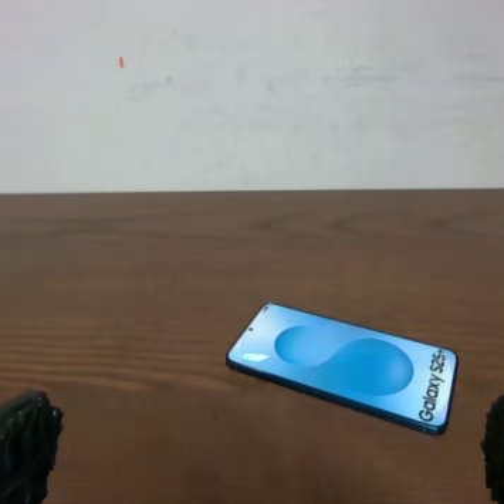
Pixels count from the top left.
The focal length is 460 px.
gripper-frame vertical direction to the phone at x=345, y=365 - down
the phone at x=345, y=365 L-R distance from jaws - right by 0.051 meters
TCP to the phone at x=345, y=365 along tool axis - 0.190 meters
